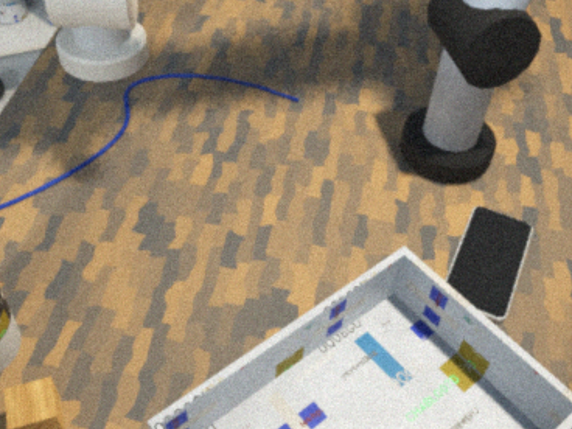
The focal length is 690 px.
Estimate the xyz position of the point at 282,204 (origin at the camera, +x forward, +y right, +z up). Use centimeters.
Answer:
(81.2, -0.4, 1.2)

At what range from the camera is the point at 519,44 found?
70.9 cm

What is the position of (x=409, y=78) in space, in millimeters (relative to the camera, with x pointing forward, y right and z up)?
(986, 179, 197)

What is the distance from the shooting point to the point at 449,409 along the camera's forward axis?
0.64m

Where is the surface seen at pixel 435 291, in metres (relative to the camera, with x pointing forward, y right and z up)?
(0.666, 0.147, -0.075)

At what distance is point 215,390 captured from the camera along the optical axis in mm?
585

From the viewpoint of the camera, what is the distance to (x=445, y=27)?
73.2cm

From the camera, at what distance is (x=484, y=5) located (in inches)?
27.32

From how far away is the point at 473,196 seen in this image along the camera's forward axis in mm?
835

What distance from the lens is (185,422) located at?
0.58 metres

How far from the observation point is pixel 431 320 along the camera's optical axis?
0.70 m

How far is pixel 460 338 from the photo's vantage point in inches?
26.32
